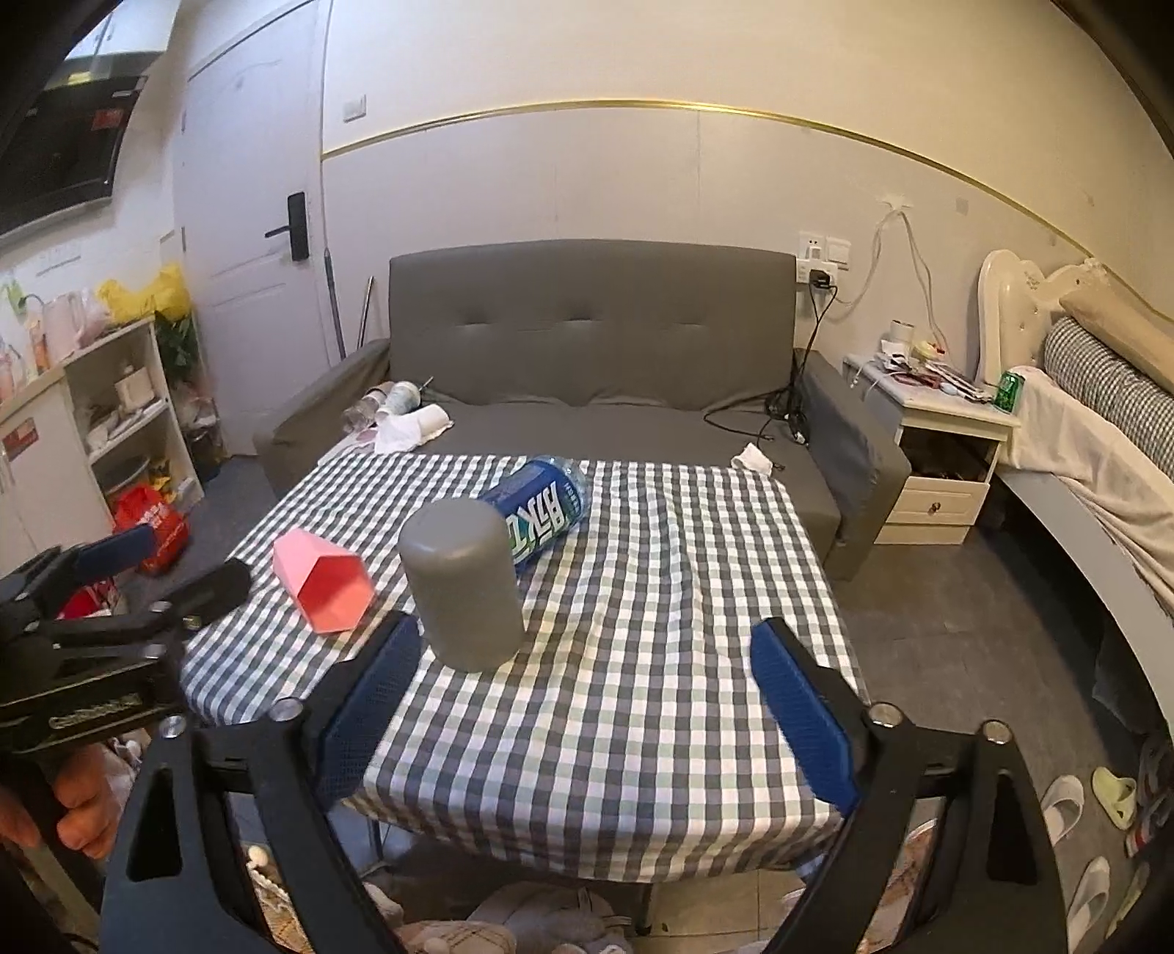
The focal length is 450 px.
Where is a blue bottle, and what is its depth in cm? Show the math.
Location: (544, 498)
Endpoints: (514, 472), (560, 536)
Size in pixels = sqrt((560 - 514)^2 + (536 - 472)^2) = 79 px
True size: about 6.5 cm
Distance = focal length * true size / size in pixels = 450 * 6.5 / 79 = 37.0 cm
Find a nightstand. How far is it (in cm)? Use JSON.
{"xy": [952, 442], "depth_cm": 110.0}
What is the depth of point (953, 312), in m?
1.026
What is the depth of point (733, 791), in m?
0.204
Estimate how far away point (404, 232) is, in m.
1.146
